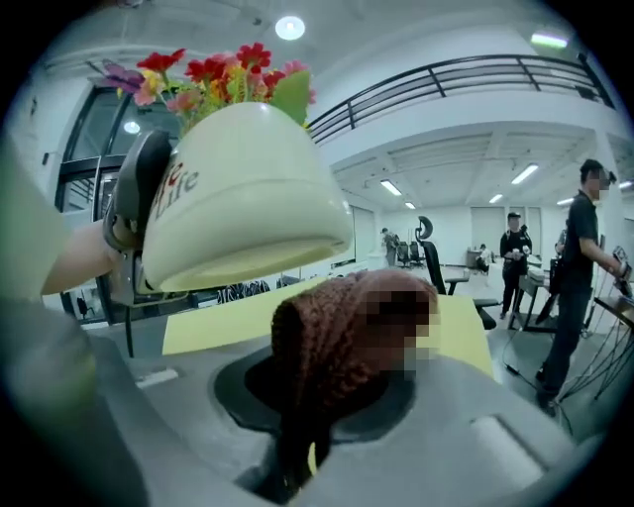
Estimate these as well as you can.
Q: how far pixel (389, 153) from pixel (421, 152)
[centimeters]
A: 61 centimeters.
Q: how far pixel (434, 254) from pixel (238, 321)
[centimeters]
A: 114 centimeters.
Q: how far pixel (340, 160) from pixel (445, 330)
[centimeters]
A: 271 centimeters.
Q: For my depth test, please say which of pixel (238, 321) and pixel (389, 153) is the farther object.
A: Pixel (389, 153).
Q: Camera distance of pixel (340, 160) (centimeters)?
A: 233 centimeters.
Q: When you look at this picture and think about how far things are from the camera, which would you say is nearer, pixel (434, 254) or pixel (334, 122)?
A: Pixel (434, 254).
